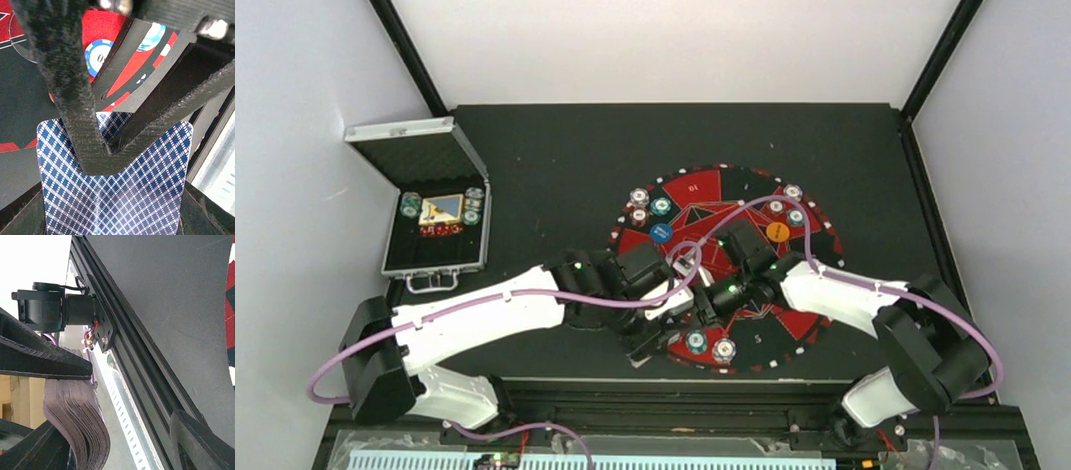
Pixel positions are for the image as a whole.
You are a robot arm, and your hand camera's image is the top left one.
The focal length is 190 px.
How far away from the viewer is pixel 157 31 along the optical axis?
7.63 inches

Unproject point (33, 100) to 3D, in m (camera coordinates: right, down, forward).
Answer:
(-0.088, -0.018, 0.197)

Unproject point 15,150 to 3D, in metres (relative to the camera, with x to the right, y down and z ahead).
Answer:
(-0.109, 0.034, 0.199)

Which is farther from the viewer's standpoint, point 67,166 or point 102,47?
point 102,47

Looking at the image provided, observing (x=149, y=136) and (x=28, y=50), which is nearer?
(x=149, y=136)

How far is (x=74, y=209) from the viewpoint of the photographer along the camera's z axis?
0.08 m

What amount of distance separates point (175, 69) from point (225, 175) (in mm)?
246

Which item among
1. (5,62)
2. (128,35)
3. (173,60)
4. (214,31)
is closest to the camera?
(214,31)

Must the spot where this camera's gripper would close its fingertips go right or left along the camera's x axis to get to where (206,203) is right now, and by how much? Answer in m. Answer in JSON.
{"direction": "right", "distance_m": 0.030}

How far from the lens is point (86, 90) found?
0.155 ft

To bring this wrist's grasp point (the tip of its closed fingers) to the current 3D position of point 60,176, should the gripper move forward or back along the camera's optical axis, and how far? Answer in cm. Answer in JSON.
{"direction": "back", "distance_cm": 2.3}

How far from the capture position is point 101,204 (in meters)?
0.08

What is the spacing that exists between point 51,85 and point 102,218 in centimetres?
6.6

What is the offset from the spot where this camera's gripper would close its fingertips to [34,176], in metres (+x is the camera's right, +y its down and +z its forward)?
(-0.090, 0.031, 0.112)

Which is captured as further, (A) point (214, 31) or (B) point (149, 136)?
(B) point (149, 136)

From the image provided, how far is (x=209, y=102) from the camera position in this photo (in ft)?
0.78

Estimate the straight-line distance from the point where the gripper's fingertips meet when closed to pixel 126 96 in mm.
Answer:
134

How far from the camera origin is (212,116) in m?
0.24

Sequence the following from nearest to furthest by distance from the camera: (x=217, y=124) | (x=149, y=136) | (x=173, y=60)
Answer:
(x=149, y=136) < (x=173, y=60) < (x=217, y=124)

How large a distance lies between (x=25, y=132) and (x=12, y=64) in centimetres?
7.1

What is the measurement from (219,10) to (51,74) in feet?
0.12

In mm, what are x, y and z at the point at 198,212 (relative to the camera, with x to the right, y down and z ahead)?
(26, 30, 61)

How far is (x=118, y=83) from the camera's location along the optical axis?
21.3 cm

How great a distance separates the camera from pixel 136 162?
0.08 m

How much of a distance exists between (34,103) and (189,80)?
0.585 ft

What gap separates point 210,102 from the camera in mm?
238

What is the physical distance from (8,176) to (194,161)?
0.722 ft
